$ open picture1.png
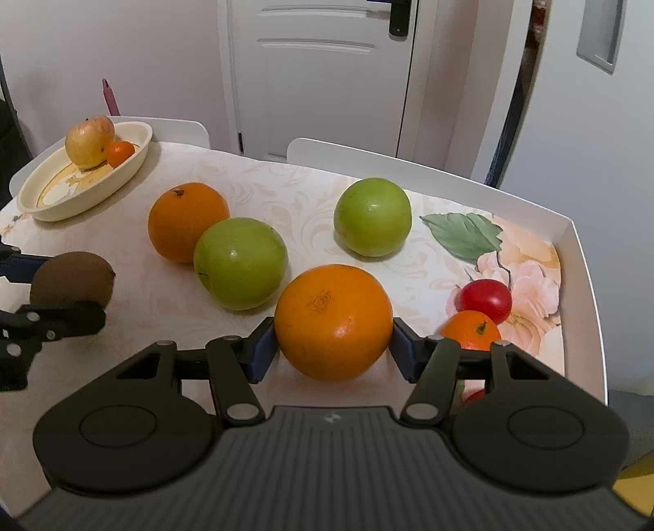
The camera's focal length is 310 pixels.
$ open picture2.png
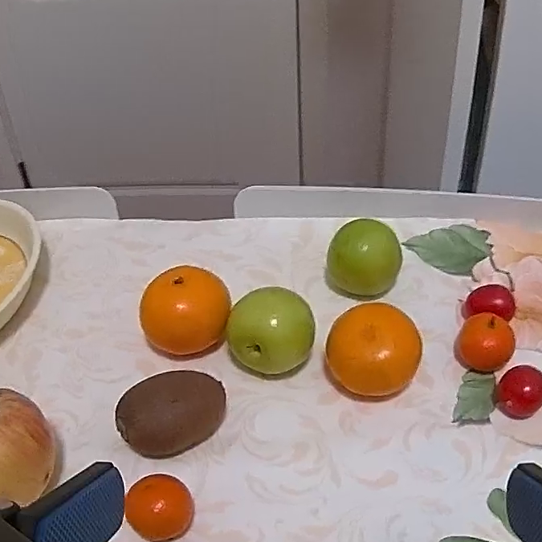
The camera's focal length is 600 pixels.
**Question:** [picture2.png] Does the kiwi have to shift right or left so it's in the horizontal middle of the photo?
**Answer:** right

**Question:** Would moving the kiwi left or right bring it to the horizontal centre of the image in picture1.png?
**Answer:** right

